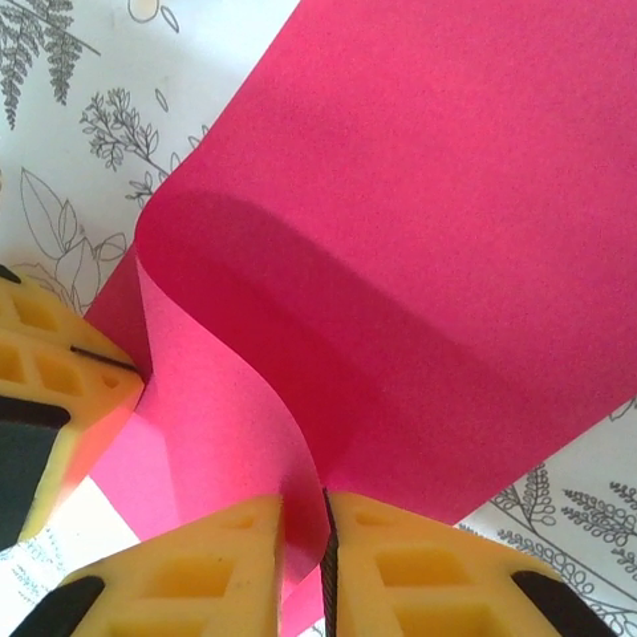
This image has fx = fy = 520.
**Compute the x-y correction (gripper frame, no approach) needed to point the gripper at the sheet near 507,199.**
37 millimetres to the right; 52 millimetres up

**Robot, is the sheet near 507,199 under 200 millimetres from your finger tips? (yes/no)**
yes

